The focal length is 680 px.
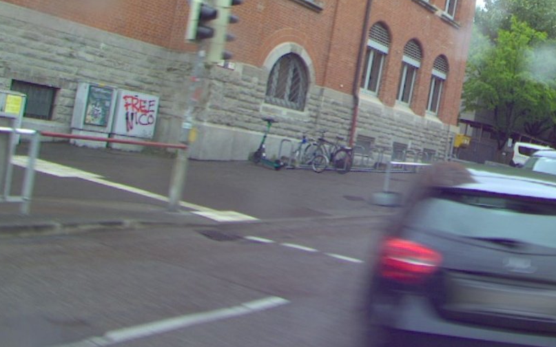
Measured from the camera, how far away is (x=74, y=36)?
56.4 feet

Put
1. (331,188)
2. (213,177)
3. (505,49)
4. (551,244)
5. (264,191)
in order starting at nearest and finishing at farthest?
(551,244) < (264,191) < (213,177) < (331,188) < (505,49)

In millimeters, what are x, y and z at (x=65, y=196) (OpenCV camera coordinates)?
(-2996, 309, 10784)

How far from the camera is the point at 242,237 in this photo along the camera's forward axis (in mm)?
9481

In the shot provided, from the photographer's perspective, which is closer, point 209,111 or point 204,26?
point 204,26

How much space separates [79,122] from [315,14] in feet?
26.0

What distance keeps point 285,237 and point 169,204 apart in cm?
183

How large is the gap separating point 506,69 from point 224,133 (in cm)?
2369

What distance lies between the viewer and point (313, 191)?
15.4 m

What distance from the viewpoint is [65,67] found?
675 inches

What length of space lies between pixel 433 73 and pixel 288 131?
378 inches

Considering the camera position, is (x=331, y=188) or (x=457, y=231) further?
(x=331, y=188)

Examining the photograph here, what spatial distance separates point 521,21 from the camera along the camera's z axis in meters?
43.3

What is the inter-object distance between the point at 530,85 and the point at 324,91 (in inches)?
707

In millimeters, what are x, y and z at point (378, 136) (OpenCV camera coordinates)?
(3690, -1300, 24856)

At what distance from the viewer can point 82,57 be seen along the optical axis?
17.4 m

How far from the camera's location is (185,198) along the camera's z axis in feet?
39.7

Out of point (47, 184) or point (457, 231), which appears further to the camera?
point (47, 184)

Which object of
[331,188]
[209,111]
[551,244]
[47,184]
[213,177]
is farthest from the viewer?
[209,111]

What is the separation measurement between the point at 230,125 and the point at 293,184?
3.54 m

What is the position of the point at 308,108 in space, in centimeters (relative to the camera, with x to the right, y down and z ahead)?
(99, -198, 2167)

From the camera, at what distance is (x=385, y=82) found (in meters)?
24.9

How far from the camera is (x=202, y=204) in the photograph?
11.6 metres
